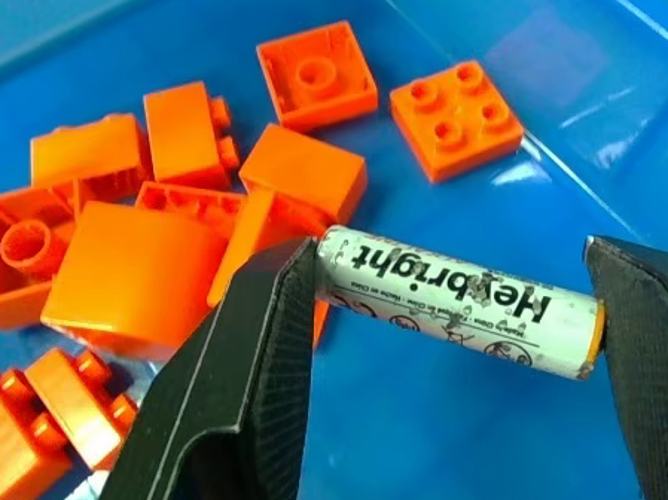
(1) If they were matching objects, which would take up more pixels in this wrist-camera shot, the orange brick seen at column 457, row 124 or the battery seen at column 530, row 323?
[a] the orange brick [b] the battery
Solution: [b] the battery
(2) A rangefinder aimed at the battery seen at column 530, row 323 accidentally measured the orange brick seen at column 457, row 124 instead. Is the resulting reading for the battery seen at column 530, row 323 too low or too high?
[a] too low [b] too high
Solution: [b] too high
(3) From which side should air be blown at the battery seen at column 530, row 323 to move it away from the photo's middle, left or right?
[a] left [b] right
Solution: [a] left
